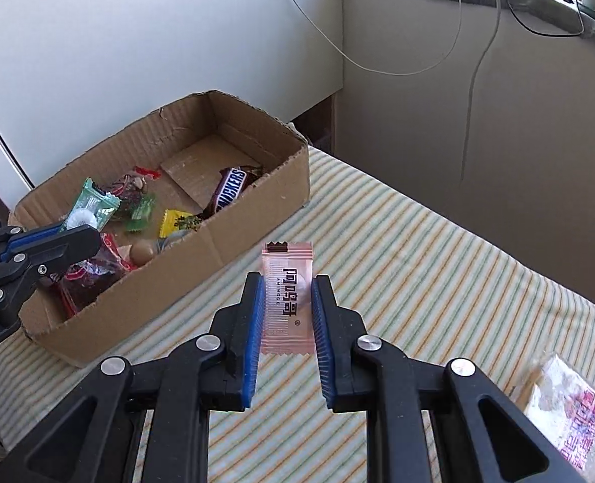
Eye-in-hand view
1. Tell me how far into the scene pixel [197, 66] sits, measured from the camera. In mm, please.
That's 355 millimeters.
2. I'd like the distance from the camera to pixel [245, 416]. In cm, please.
Pixel [245, 416] sits about 17.5 centimeters away.
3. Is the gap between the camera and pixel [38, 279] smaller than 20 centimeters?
Yes
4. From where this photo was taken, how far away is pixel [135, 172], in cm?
Its depth is about 26.3 centimeters.
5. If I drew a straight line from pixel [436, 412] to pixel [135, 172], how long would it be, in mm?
Around 295 millimeters.
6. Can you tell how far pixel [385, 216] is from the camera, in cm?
25.7 centimeters, roughly.
